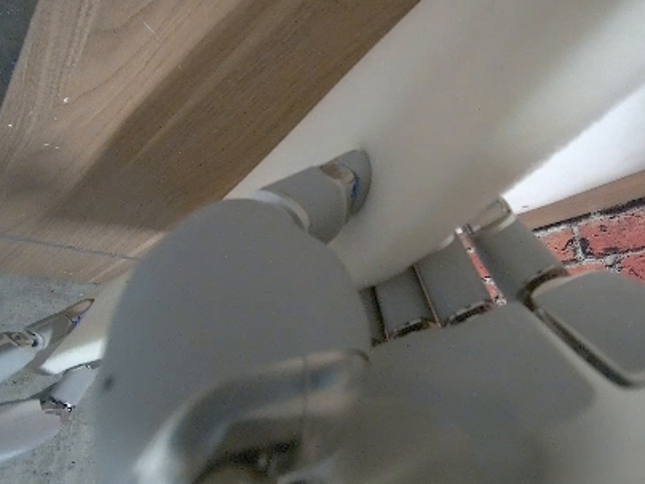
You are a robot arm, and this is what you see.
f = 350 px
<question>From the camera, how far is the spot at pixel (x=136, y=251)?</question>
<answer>The spot at pixel (x=136, y=251) lies at roughly 0.692 m from the camera.</answer>
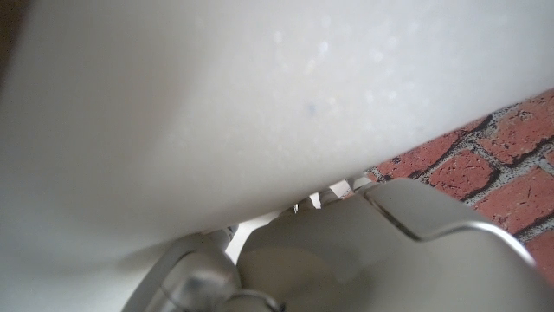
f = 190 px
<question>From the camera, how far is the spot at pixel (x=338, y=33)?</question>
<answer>The spot at pixel (x=338, y=33) lies at roughly 0.051 m from the camera.</answer>
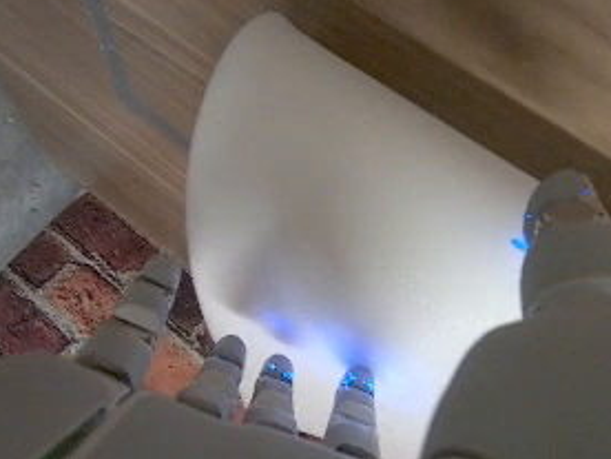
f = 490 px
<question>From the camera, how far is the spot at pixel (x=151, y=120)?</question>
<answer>The spot at pixel (x=151, y=120) lies at roughly 0.376 m from the camera.</answer>
